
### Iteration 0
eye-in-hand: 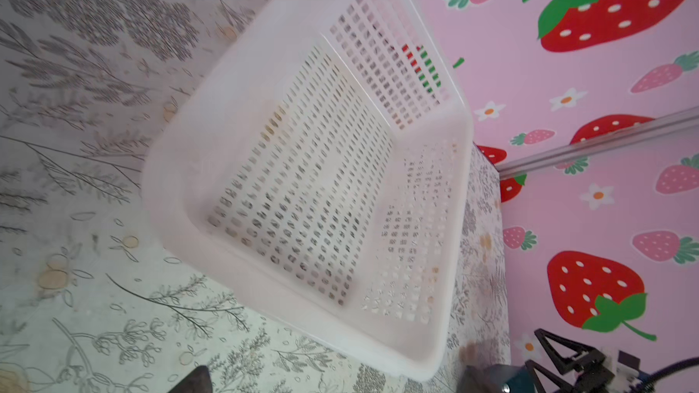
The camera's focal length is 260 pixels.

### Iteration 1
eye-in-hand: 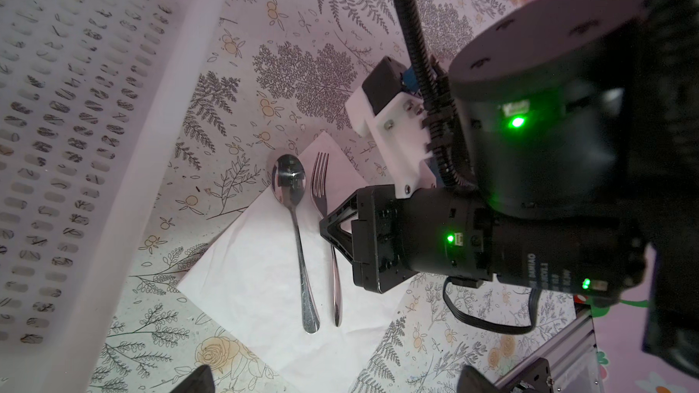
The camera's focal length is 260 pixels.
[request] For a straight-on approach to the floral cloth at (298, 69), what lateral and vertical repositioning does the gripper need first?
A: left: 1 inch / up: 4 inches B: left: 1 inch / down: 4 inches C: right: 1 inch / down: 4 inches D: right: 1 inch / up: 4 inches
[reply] A
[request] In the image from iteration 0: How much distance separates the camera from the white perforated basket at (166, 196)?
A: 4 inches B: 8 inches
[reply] A
